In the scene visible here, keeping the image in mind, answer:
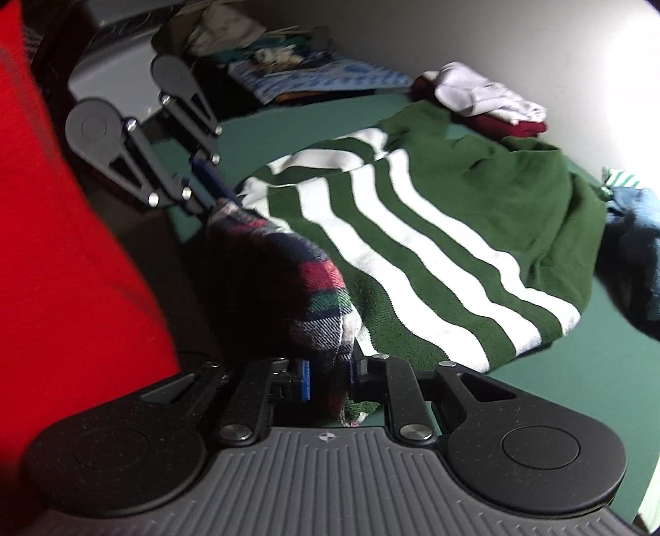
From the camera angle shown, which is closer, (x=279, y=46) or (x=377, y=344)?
(x=377, y=344)

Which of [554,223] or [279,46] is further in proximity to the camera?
[279,46]

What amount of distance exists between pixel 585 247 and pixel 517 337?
19.3cm

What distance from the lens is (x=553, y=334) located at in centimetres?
22.2

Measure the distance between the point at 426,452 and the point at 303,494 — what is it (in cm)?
2.5

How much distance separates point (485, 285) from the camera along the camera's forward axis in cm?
24.9

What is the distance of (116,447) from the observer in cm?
4.3

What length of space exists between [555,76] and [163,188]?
31.82 inches

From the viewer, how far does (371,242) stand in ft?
0.833

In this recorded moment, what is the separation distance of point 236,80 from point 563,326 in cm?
88.1

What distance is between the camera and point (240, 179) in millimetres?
359

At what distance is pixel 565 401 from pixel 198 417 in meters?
0.290

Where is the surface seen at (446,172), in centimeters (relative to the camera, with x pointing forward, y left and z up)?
(38.5, -15.9, 13.1)

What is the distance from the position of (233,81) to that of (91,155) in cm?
76.8

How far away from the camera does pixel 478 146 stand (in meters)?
0.406

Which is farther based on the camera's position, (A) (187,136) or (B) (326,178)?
(B) (326,178)

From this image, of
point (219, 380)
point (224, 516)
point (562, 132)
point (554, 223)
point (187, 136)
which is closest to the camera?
point (224, 516)

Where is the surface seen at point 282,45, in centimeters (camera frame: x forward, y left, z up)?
(85.7, 15.9, 77.4)

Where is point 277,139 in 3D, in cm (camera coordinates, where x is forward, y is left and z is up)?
(43.1, 7.7, 19.5)

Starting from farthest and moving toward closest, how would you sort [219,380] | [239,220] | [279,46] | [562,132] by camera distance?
[279,46] → [562,132] → [239,220] → [219,380]

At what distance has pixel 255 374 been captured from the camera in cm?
8.4

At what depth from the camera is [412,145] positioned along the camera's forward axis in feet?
1.251

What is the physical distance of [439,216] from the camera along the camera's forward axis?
30.7cm
